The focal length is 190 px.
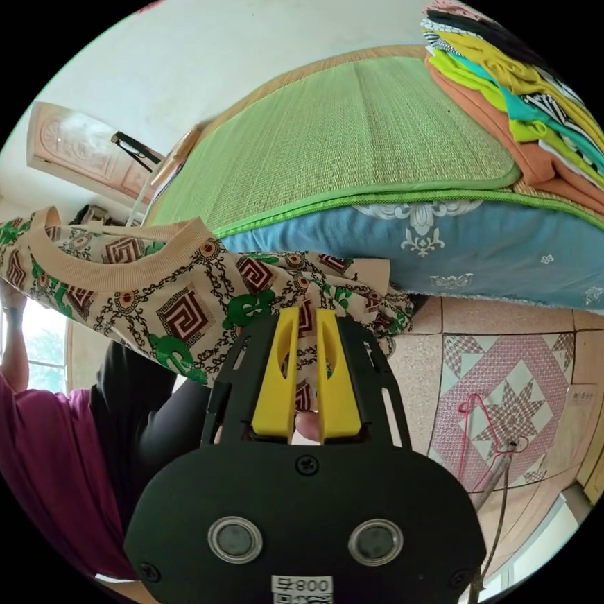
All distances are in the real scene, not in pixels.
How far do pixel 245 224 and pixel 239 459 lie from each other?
33.4cm

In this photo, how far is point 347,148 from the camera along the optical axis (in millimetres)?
242

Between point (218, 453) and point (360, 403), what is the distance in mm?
51

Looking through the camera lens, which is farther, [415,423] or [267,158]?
[415,423]

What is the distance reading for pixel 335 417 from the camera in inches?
2.37

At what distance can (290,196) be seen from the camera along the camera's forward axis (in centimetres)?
27.4

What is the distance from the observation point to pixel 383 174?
199mm

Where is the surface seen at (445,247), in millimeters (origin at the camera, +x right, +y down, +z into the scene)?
(186, -74, 209)

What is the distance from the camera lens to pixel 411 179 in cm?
17.9

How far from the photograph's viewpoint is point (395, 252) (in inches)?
9.91

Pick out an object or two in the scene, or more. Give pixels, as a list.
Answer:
- floral sweater [145, 282]

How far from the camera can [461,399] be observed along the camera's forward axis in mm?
489

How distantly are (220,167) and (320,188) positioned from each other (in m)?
0.42

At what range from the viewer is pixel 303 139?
1.015 ft

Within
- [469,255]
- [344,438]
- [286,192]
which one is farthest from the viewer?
[286,192]

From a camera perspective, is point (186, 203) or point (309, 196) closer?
point (309, 196)

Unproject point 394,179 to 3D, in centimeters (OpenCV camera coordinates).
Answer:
(10.7, -14.6, 19.0)

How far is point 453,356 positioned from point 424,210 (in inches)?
24.09
